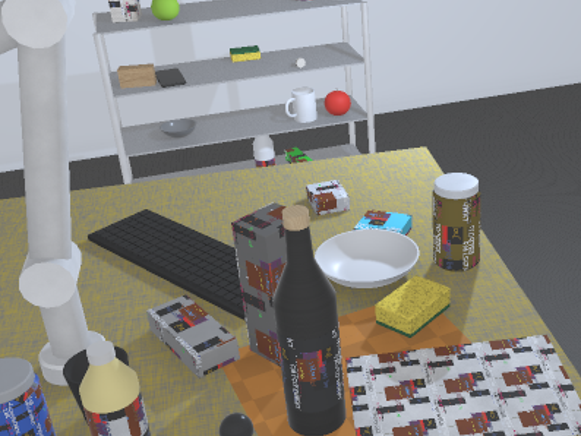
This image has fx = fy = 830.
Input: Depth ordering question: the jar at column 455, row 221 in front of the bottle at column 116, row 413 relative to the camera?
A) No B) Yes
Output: A) No
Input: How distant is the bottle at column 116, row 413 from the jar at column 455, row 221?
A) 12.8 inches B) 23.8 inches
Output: B) 23.8 inches
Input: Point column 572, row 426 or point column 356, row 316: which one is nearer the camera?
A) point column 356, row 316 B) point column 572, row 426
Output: B) point column 572, row 426
